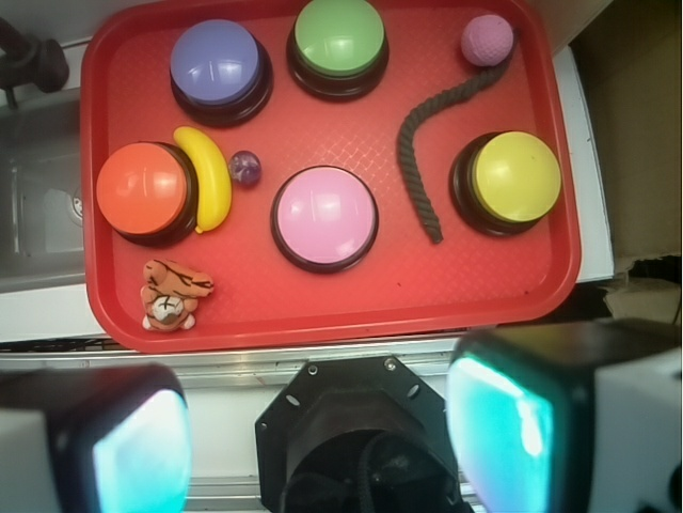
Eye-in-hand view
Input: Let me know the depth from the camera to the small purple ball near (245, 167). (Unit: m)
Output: I'd say 0.268m.
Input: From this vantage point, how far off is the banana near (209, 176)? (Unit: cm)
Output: Around 27.1cm.
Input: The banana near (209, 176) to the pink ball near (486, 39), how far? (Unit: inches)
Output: approx 9.5in
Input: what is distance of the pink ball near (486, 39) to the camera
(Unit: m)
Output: Its depth is about 0.261m.
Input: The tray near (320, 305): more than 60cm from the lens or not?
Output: No
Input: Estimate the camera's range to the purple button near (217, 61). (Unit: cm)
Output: It's roughly 26.3cm from the lens.
